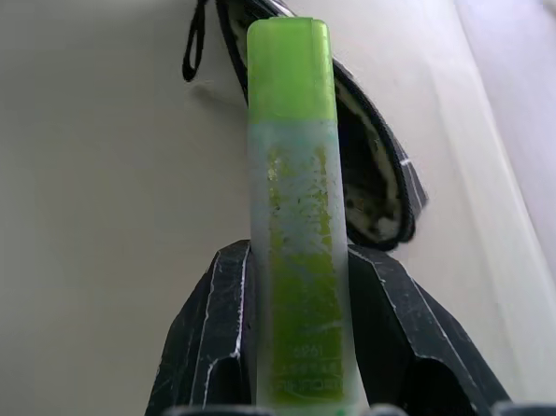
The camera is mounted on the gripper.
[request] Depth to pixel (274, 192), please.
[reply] 90 millimetres
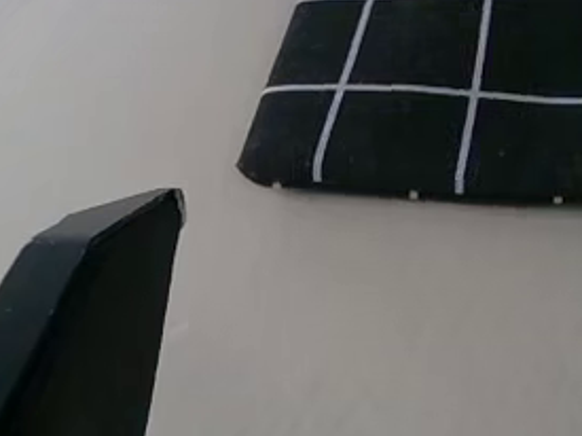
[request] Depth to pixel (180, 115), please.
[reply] 249 millimetres
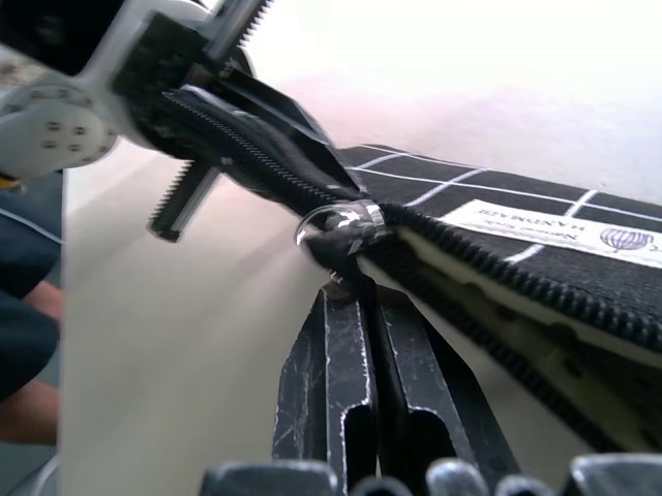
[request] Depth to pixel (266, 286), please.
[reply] 207 millimetres
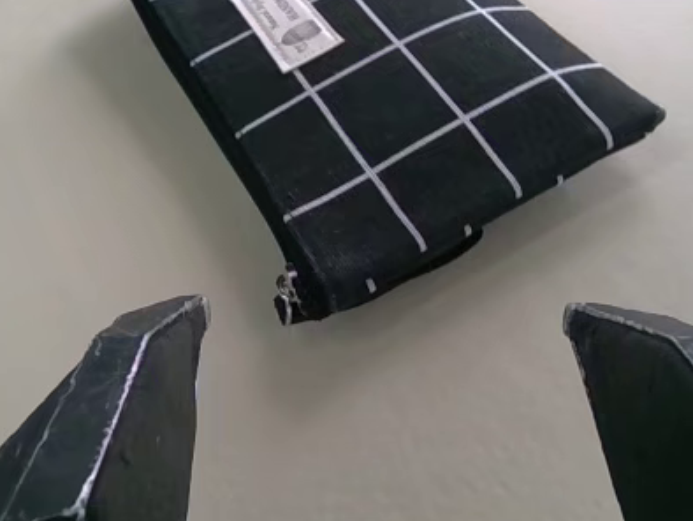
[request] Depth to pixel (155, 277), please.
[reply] 234 millimetres
